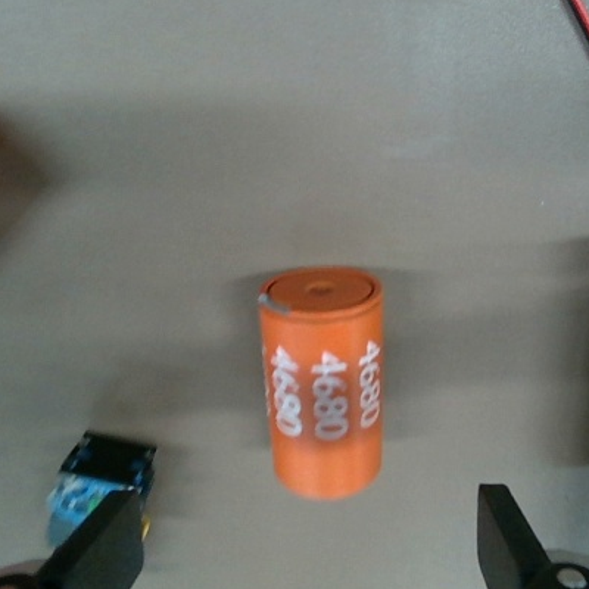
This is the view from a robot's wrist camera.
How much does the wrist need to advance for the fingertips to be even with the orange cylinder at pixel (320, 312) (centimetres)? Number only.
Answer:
3.2
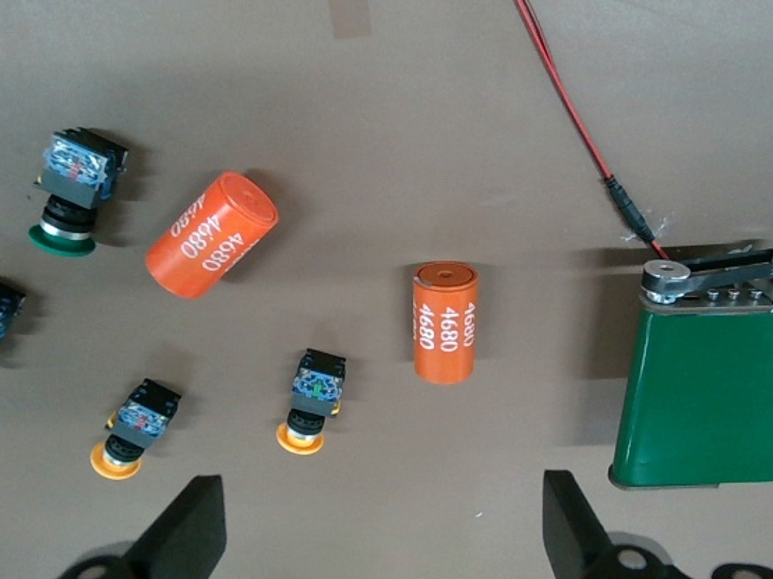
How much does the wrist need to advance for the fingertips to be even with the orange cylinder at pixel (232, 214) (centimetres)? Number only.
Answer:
18.0
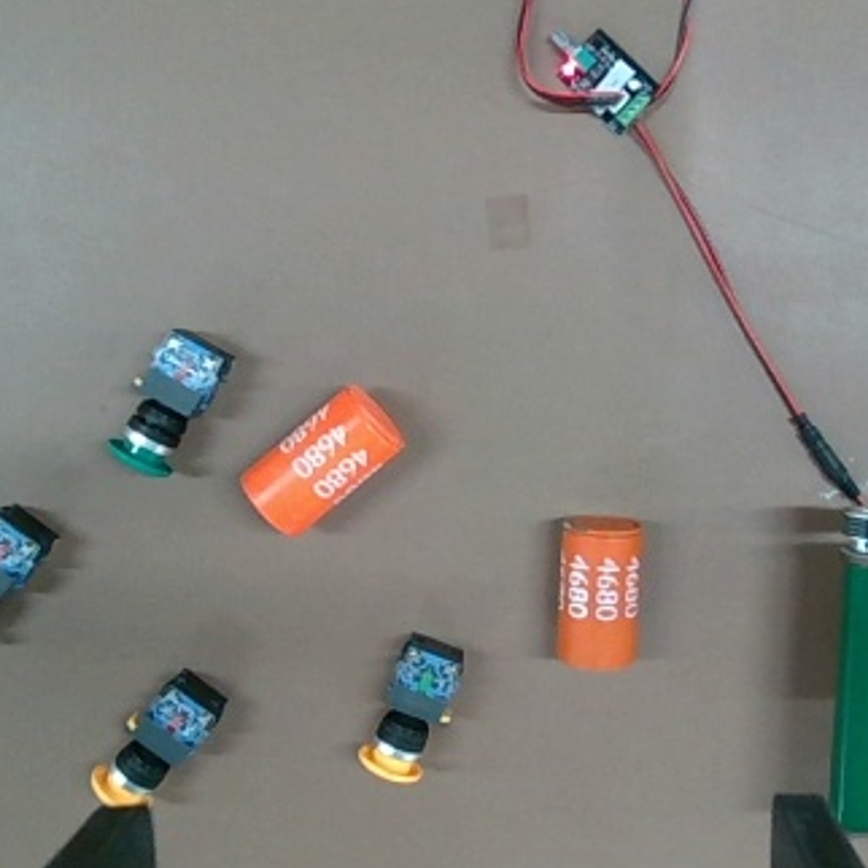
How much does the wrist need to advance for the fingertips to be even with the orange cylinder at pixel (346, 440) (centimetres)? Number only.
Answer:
40.0
